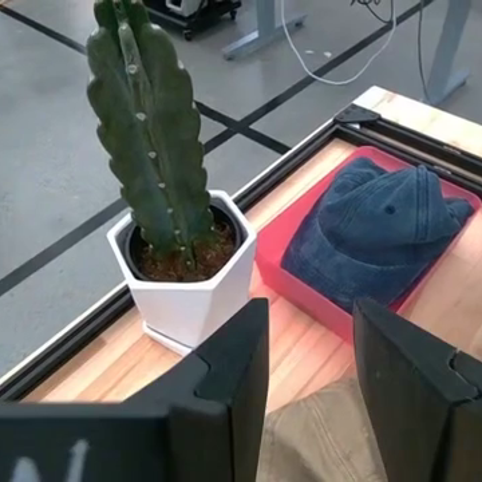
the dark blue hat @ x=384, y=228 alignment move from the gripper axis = 10.7 centimetres right; 8.6 centimetres down
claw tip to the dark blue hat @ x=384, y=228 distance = 37.1 centimetres
